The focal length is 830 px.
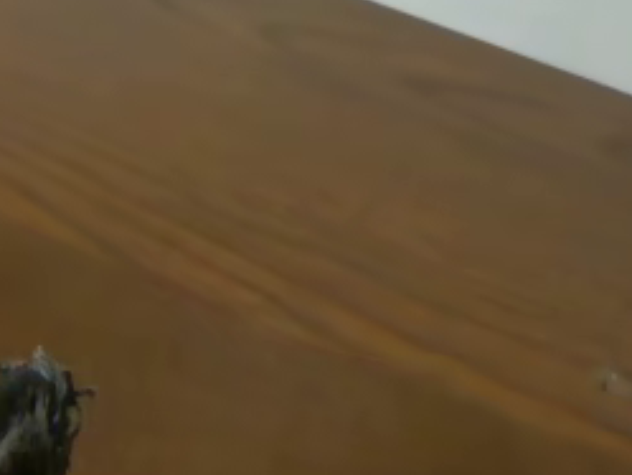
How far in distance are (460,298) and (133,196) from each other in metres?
0.157

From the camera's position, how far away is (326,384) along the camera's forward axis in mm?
326

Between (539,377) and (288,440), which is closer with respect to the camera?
(288,440)

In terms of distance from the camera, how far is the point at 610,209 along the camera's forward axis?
45.7cm

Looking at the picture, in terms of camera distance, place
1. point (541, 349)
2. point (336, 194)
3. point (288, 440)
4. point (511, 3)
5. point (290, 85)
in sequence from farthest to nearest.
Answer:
1. point (511, 3)
2. point (290, 85)
3. point (336, 194)
4. point (541, 349)
5. point (288, 440)

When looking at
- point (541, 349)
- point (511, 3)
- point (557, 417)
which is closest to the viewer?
point (557, 417)

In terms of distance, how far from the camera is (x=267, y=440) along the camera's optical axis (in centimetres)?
30.4

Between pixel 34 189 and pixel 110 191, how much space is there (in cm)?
3.1

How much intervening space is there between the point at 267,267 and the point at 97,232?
73 mm

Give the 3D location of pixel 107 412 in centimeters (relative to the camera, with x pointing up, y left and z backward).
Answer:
(-5.9, 6.8, -30.4)

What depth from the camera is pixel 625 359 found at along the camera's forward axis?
1.187 feet

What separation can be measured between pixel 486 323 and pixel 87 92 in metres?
0.244

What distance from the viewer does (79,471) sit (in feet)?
0.937

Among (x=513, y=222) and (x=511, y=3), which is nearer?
(x=513, y=222)

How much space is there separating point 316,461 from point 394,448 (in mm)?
29

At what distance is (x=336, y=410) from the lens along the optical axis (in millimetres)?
317

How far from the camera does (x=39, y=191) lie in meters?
0.387

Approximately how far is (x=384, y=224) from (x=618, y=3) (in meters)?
0.280

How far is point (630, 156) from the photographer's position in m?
0.510

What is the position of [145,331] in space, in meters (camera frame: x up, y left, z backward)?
(-0.035, 0.062, -0.335)

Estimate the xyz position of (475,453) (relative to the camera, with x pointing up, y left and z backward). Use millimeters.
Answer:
(-80, -61, -311)

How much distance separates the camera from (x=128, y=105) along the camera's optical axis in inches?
17.90

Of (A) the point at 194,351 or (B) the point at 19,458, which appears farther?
(A) the point at 194,351
